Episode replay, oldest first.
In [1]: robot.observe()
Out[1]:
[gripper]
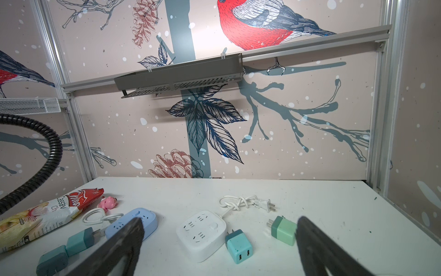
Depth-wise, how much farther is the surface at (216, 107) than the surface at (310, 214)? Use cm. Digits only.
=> 21.4
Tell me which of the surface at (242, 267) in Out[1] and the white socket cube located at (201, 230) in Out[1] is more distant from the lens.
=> white socket cube located at (201, 230) in Out[1]
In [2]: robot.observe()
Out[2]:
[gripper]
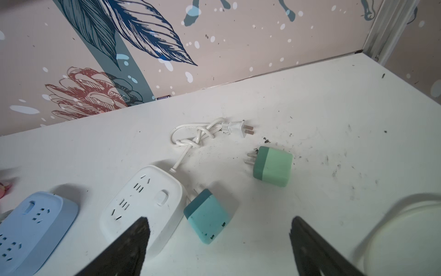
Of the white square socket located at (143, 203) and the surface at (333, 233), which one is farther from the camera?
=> white square socket located at (143, 203)
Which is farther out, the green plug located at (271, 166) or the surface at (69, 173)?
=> surface at (69, 173)
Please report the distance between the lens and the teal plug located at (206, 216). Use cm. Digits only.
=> 18.5
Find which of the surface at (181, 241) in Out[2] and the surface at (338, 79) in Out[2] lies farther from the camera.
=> surface at (338, 79) in Out[2]
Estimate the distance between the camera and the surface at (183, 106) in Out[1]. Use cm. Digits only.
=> 63.8
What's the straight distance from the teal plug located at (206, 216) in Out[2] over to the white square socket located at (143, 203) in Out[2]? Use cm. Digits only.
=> 9.0
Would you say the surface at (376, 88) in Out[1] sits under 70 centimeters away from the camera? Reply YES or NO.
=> YES
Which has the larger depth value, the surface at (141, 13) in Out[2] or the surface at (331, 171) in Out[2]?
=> surface at (141, 13) in Out[2]
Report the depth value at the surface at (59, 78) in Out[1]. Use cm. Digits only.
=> 68.6
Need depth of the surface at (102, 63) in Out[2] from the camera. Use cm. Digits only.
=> 37.4
